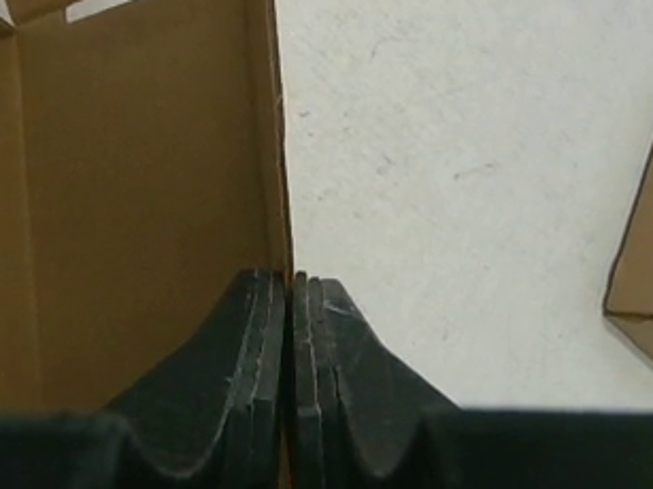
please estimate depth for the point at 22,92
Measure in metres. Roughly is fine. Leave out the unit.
0.20
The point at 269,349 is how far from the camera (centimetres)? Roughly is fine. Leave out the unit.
10
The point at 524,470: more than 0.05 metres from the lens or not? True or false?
False.
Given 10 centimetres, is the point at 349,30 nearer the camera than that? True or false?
False.
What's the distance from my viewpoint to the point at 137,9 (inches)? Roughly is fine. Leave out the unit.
7
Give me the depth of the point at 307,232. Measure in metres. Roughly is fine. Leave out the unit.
0.28
